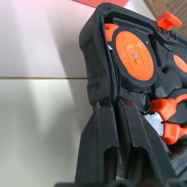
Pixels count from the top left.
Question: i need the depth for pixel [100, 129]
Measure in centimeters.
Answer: The distance between the lens and pixel [100, 129] is 6.5cm.

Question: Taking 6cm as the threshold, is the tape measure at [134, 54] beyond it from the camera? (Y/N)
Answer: Y.

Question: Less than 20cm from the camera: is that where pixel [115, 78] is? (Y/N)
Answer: Y.

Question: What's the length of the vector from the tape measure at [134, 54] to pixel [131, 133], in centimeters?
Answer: Straight-line distance, the tape measure at [134, 54] to pixel [131, 133]: 7.8cm.

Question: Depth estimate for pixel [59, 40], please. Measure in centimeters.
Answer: In camera coordinates, pixel [59, 40] has a depth of 16.5cm.

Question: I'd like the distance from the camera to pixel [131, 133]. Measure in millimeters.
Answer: In this image, the depth of pixel [131, 133] is roughly 63mm.

